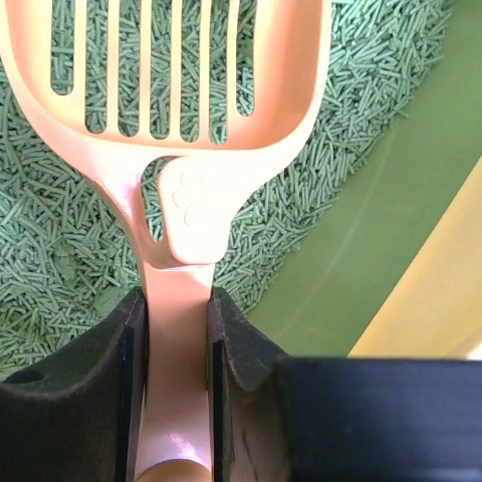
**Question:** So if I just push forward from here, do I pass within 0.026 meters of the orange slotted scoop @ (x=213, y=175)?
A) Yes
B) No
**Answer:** B

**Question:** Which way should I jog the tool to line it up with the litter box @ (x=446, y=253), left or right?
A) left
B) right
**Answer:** B

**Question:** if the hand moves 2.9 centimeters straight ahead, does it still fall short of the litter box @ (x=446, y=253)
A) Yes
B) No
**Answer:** B

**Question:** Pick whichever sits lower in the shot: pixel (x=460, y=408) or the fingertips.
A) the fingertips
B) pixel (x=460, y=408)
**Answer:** B

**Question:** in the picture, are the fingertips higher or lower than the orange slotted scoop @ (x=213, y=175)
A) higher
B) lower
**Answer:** B

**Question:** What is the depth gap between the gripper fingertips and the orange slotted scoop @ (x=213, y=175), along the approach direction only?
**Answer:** 0.7 centimeters.

